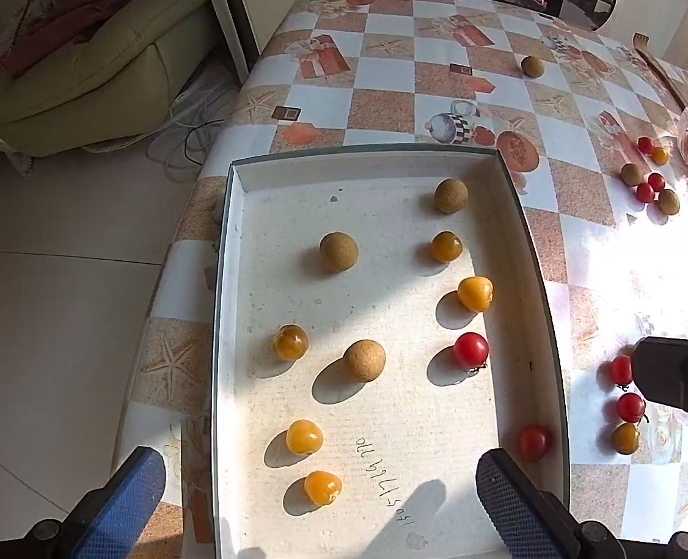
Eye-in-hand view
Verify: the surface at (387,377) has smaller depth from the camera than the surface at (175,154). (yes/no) Yes
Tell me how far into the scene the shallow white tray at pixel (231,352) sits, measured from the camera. 23.9cm
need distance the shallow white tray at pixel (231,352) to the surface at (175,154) 111.6cm
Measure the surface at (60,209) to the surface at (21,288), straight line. 32.4cm
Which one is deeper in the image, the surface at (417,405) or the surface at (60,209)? The surface at (60,209)
